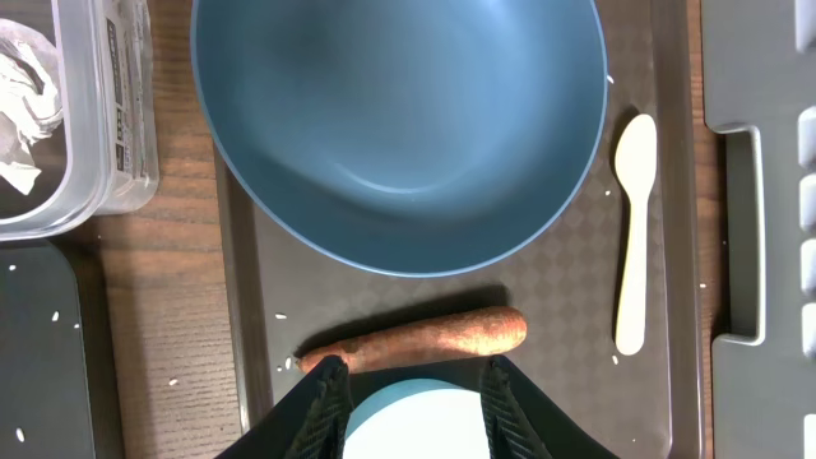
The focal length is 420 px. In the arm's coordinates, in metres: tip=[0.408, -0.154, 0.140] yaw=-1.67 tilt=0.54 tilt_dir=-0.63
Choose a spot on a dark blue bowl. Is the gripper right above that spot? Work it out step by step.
Dark blue bowl: pixel (403, 112)
Spot straight below the gripper: (335, 290)
Error right in the picture: about 0.037 m
Error up in the picture: about 0.101 m
Picture right, in the arm's axes = (cos(yaw), sin(yaw)) = (cos(-1.67), sin(-1.67)) = (-0.099, -0.995)
Picture up, in the arm's axes = (-sin(yaw), cos(yaw)) = (0.995, -0.099)
Move = error right * picture right + error up * picture up = 0.037 * (-0.099, -0.995) + 0.101 * (0.995, -0.099) = (0.097, -0.047) m
New position = tip + move = (0.408, -0.154) + (0.097, -0.047) = (0.505, -0.201) m
Distance to move = sqrt(0.097^2 + (-0.047)^2) = 0.108 m
Lined up (within 0.02 m)? 0.108 >= 0.02, so no
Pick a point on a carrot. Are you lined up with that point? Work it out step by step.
Carrot: pixel (482, 332)
Spot straight below the gripper: (335, 290)
Error right in the picture: about 0.078 m
Error up in the picture: about -0.021 m
Picture right, in the arm's axes = (cos(yaw), sin(yaw)) = (cos(-1.67), sin(-1.67)) = (-0.099, -0.995)
Picture up, in the arm's axes = (-sin(yaw), cos(yaw)) = (0.995, -0.099)
Move = error right * picture right + error up * picture up = 0.078 * (-0.099, -0.995) + (-0.021) * (0.995, -0.099) = (-0.029, -0.076) m
New position = tip + move = (0.408, -0.154) + (-0.029, -0.076) = (0.379, -0.230) m
Distance to move = sqrt((-0.029)^2 + (-0.076)^2) = 0.081 m
Lined up (within 0.02 m)? 0.081 >= 0.02, so no
